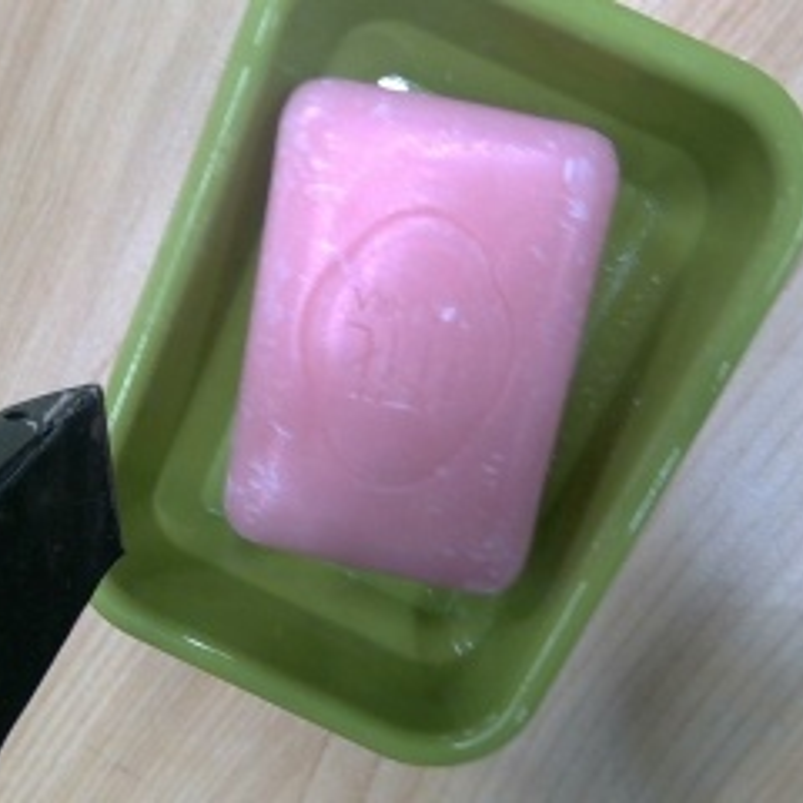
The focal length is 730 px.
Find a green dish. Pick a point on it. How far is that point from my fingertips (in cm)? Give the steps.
Where the fingertips would meet: pixel (453, 414), depth ≈ 11.2 cm
Green dish: pixel (416, 664), depth ≈ 14.6 cm
Ahead = object depth - fingertip depth = 14.6 - 11.2 = 3.4 cm
Right of the fingertips ≈ -0.4 cm
Down from the fingertips ≈ 5.1 cm
Total distance = √(ahead² + right² + down²) = √(3.4² + (-0.4)² + 5.1²) = 6.1 cm
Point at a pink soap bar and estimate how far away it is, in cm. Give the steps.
Location: (443, 195)
Edge pixels: (361, 568), (460, 100)
Apparent size = √((460 - 361)² + (568 - 100)²) = 478 px
Real size ≈ 7.4 cm
Distance from the camera = focal length · real size / apparent size = 730 · 7.4 / 478 = 11.3 cm
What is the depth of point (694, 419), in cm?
11.4
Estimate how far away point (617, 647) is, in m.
0.159
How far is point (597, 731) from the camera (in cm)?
16.3
